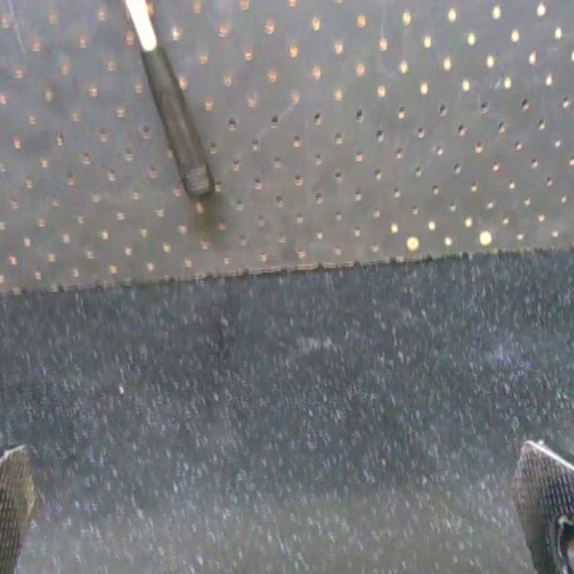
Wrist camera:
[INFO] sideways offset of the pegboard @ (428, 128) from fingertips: 0.091 m to the right
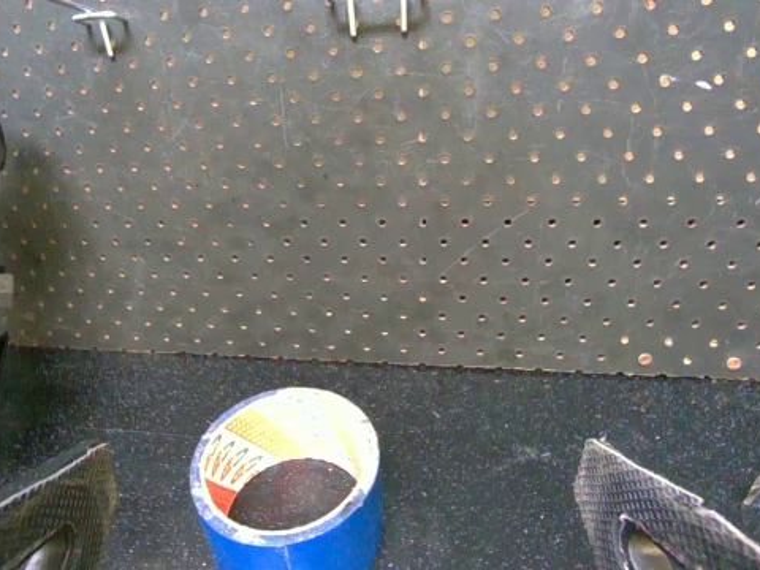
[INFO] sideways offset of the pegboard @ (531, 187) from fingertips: 0.106 m to the right
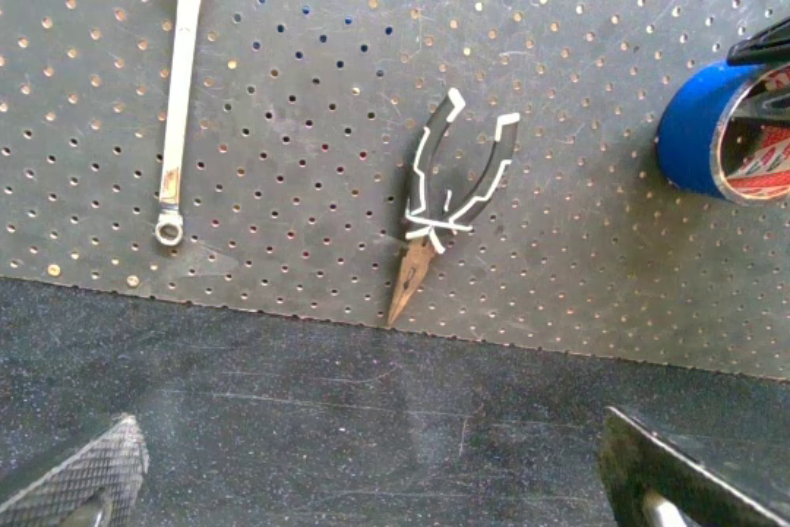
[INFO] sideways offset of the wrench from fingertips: 0.148 m to the left
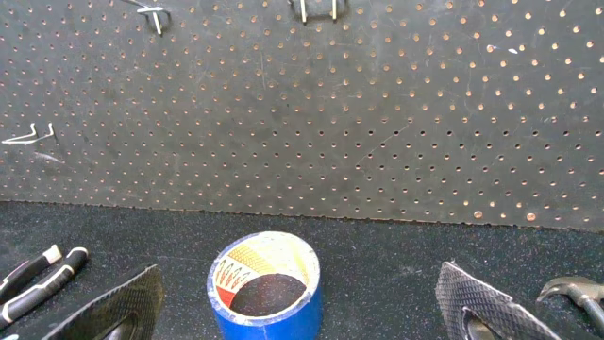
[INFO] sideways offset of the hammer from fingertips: 0.220 m to the right
